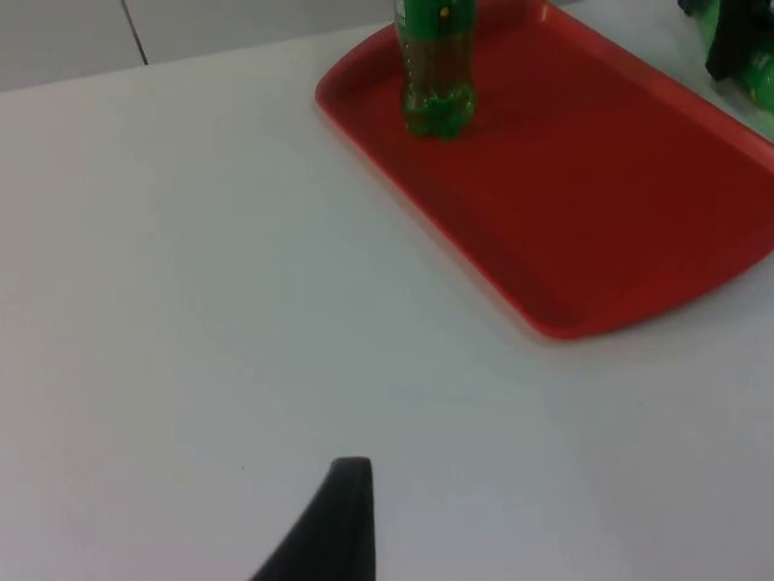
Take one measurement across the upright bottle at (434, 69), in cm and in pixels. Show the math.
Real size ≈ 5.2 cm
Edges: (404, 69), (471, 69)
Apparent size = 471 − 404 = 67 px
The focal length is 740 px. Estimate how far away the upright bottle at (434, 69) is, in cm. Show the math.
Depth = focal length × real size ÷ apparent size = 740 × 5.2 ÷ 67 = 57.4 cm
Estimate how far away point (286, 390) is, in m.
0.471
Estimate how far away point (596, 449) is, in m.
0.433
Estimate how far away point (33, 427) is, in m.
0.464
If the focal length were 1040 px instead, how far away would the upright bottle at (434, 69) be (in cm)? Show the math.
Depth = focal length × real size ÷ apparent size = 1040 × 5.2 ÷ 67 = 80.7 cm
